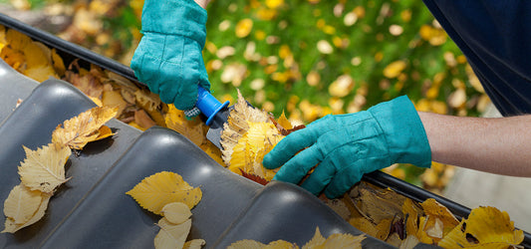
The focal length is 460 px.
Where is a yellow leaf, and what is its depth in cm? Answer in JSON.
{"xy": [164, 191], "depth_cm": 55.5}
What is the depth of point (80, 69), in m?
0.769
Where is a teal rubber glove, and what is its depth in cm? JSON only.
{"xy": [351, 147], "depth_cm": 63.1}
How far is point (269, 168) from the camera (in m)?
0.634
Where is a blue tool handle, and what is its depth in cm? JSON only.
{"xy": [208, 105], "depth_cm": 69.5}
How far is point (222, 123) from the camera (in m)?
0.679
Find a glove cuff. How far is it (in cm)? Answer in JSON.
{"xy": [403, 131], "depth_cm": 63.0}
